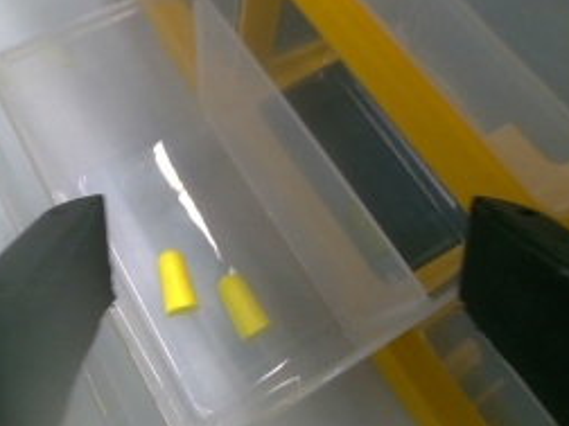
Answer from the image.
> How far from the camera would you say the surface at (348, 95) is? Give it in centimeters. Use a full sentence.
The estimated depth of the surface at (348, 95) from the camera is 24 centimeters.
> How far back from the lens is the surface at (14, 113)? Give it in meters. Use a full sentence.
The surface at (14, 113) sits 0.13 meters from the camera.
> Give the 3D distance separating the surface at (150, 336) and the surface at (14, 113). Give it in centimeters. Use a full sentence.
The distance separating the surface at (150, 336) and the surface at (14, 113) is roughly 11 centimeters.
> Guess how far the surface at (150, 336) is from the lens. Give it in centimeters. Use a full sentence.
Looking through the camera, the surface at (150, 336) is about 21 centimeters away.
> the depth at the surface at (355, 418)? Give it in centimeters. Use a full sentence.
The range from the camera to the surface at (355, 418) is 21 centimeters.
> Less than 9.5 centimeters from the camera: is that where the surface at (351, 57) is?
nope
